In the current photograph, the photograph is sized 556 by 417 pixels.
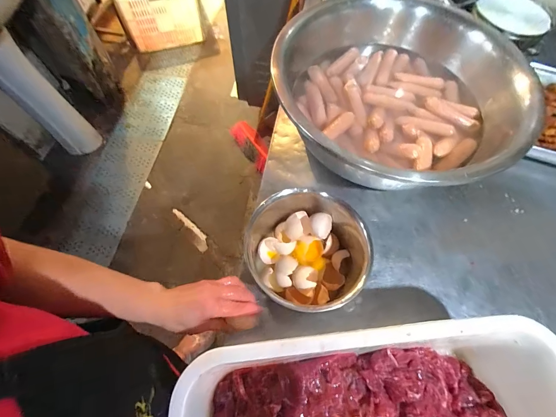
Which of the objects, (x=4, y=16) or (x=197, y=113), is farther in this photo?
(x=197, y=113)

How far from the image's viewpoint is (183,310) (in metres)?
0.375

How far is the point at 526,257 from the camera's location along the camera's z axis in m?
0.511

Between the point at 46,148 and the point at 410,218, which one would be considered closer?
the point at 410,218

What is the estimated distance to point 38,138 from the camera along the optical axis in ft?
4.170

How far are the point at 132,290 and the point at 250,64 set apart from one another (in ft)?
3.862

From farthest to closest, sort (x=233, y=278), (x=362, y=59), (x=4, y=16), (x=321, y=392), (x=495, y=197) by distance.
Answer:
(x=4, y=16) > (x=362, y=59) > (x=495, y=197) > (x=233, y=278) > (x=321, y=392)

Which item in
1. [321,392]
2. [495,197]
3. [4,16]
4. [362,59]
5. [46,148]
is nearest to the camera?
[321,392]

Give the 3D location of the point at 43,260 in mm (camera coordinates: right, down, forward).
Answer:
(-277, 61, 327)

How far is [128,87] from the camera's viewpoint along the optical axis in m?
1.608

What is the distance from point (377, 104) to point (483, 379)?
0.518m

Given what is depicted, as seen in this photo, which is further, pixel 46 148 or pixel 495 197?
pixel 46 148

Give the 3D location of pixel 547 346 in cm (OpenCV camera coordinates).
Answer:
(31.6, 16.2, 32.3)

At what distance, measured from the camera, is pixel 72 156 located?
1.381m

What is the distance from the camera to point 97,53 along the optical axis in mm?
1326

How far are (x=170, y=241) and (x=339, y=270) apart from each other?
1.000 m

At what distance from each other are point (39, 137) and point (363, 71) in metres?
1.443

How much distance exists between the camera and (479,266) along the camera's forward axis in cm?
49.4

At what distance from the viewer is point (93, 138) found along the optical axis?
4.646 ft

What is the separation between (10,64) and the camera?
107.5 cm

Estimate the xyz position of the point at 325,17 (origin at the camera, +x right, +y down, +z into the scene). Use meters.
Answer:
(0.099, -0.398, 0.575)

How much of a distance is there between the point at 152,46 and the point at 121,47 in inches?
7.77

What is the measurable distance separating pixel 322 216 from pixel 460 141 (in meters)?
0.331
